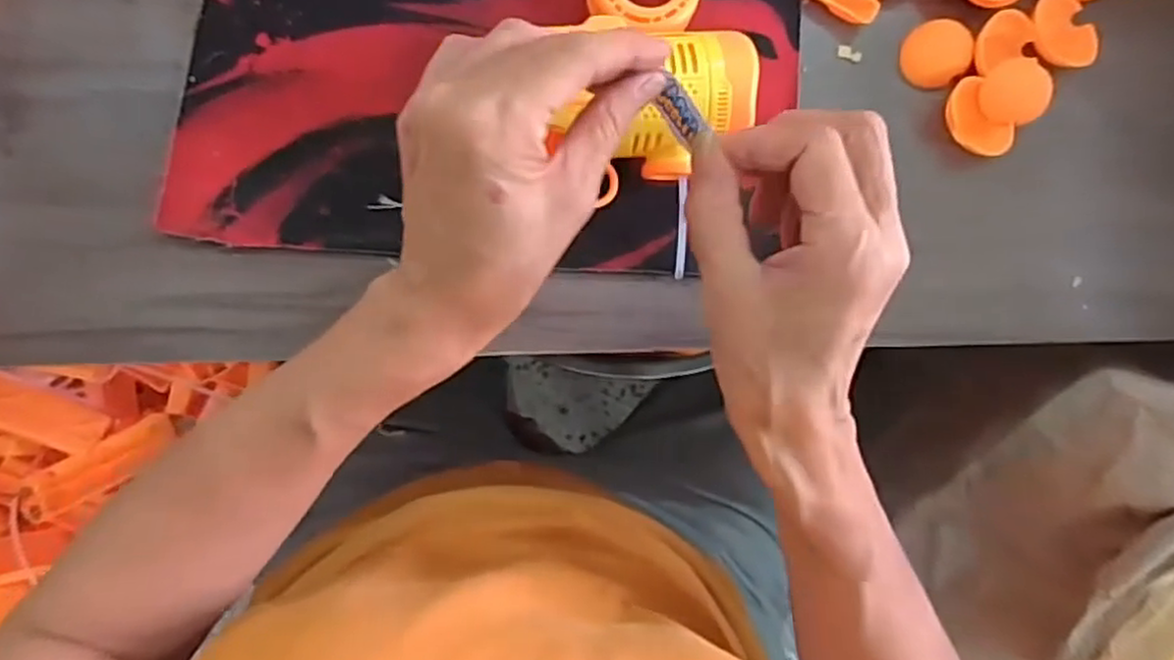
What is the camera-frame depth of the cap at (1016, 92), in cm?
38.2
